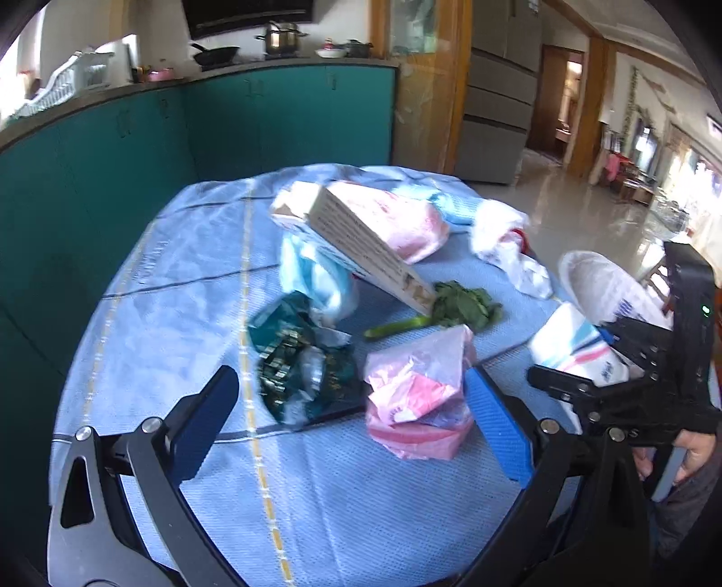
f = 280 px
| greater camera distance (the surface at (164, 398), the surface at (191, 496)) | The surface at (164, 398). |
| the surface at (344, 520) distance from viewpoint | 4.5 inches. |
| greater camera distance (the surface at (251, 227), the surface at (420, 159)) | The surface at (420, 159). |
